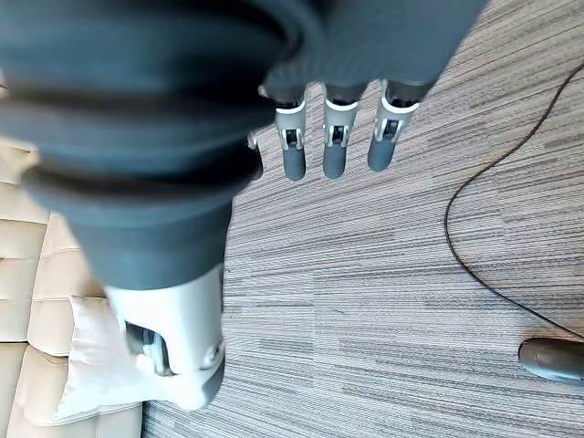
Q: farther from camera: the spot at (318, 220) or the spot at (294, 134)?
A: The spot at (318, 220).
Q: farther from camera: the spot at (266, 196) or the spot at (385, 251)?
A: The spot at (266, 196).
Q: farther from camera: the spot at (322, 314) or the spot at (234, 244)?
A: The spot at (234, 244).
Q: How distant is the spot at (234, 244) from the spot at (322, 314)?
A: 18 inches.
Q: Please compute the straight-line distance between the spot at (294, 134) and the spot at (318, 220).
A: 28 inches.
Q: Please compute the straight-line distance between the spot at (266, 196) and the spot at (385, 251).
A: 18 inches.
